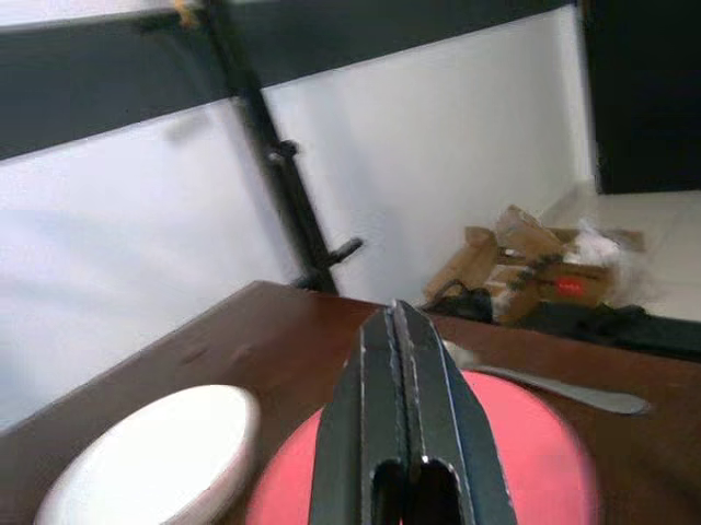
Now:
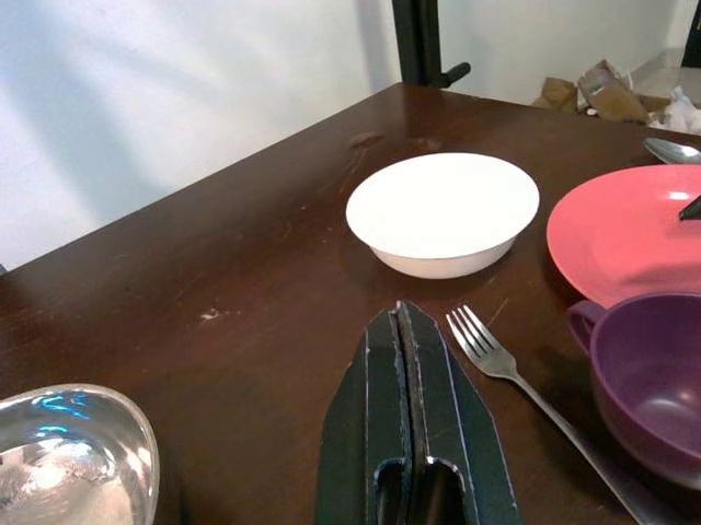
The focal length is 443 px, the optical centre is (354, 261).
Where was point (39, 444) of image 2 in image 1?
out of view
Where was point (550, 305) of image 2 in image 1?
out of view
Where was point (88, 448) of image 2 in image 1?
out of view
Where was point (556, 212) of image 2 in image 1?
hidden
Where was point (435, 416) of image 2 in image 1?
on the gripper
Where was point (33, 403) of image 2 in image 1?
out of view
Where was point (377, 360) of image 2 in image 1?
on the gripper
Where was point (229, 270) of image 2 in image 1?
out of view
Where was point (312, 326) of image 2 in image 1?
out of view
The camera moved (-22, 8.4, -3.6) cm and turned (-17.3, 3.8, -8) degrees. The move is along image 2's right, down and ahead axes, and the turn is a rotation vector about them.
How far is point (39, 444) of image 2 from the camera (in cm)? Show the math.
Match in image 1: out of view, so can't triangulate
Estimated depth ≈ 24.1 cm
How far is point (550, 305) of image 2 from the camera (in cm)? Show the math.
Match in image 1: out of view, so can't triangulate
Estimated depth ≈ 32.1 cm
